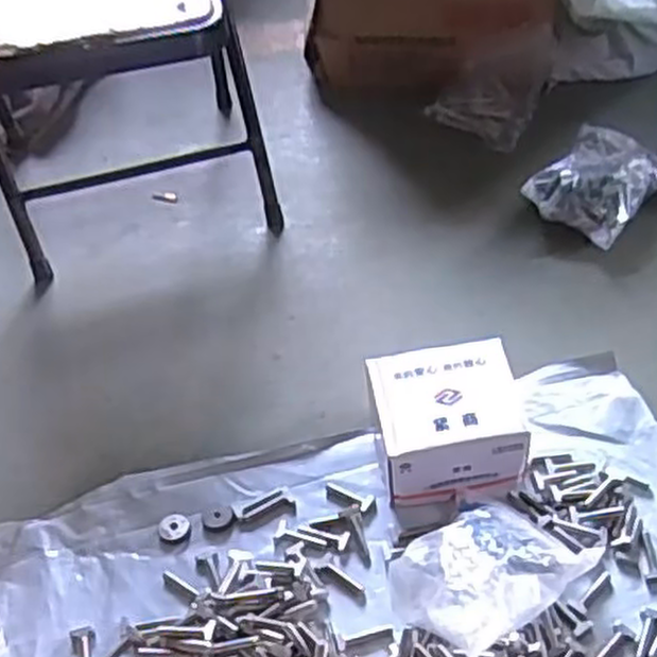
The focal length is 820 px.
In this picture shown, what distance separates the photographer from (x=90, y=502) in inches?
34.37

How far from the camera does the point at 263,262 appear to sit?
1.132 metres

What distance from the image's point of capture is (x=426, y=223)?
1.161 metres

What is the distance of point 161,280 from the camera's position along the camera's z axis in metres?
1.128

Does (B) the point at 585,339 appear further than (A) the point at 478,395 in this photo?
Yes

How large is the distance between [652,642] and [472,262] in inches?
22.03

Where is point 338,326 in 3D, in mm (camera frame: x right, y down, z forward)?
(15, 3, 1041)

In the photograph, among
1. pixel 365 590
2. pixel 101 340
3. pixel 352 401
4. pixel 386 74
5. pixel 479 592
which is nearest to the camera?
pixel 479 592

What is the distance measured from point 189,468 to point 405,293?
360 millimetres

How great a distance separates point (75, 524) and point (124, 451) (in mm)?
104

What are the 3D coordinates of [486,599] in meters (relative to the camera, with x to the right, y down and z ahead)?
(0.126, 0.215, 0.619)

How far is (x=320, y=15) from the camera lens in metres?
1.346

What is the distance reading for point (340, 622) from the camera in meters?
0.750

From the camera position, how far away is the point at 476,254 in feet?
3.631

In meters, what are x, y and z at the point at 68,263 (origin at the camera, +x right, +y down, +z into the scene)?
(-0.331, -0.073, 1.153)

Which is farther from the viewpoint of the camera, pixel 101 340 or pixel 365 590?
pixel 101 340

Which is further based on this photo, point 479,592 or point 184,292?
point 184,292

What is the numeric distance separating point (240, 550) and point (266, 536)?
0.030 meters

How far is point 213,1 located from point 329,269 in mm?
321

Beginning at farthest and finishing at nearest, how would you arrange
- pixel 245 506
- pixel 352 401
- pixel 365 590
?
1. pixel 352 401
2. pixel 245 506
3. pixel 365 590

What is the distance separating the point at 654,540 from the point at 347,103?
0.868 metres

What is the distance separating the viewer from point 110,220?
1210 mm

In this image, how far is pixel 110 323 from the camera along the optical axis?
1.079 meters
